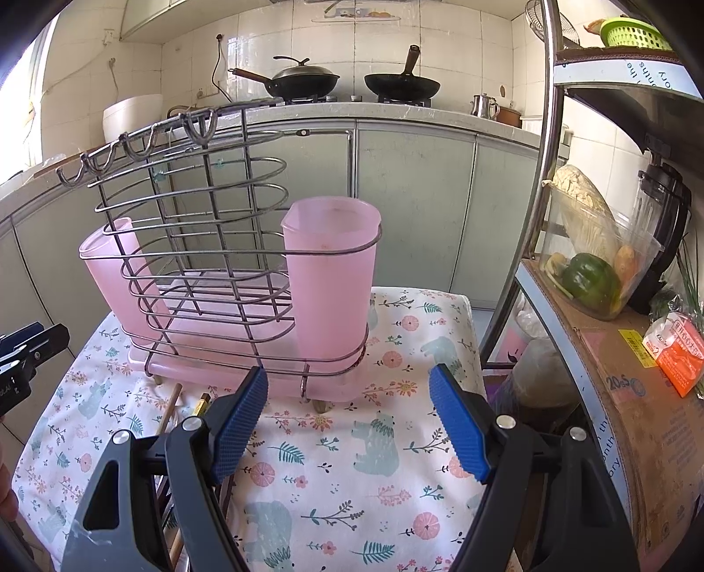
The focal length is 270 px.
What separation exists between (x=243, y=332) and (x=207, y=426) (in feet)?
0.637

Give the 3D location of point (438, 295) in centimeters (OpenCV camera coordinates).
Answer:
(11.6, -0.6, 34.5)

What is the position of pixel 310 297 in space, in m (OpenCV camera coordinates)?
(-0.024, -0.001, 0.166)

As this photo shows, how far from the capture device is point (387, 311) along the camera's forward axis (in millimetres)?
325

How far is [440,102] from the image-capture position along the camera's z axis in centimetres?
103.4

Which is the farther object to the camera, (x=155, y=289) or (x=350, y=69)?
(x=350, y=69)

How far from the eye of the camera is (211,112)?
9.0 cm

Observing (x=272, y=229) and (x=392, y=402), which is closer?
(x=392, y=402)

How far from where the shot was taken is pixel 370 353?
28.5 cm

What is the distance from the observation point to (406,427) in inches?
8.55

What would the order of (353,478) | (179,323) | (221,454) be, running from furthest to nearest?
1. (179,323)
2. (353,478)
3. (221,454)

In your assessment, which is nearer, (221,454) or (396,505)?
(221,454)

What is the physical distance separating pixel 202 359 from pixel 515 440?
245 millimetres

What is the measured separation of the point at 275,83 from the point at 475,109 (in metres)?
0.833

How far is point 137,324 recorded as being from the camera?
21.0cm

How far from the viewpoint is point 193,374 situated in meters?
0.217

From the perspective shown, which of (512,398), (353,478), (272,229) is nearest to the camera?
(353,478)

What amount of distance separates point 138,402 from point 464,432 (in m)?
0.299

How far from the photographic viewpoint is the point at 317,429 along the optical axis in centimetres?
21.6

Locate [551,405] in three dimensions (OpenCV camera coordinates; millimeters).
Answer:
(441, 232, 441)

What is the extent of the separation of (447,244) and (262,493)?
0.941m

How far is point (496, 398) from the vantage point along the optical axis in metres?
0.587

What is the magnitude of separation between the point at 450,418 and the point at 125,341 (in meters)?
0.389
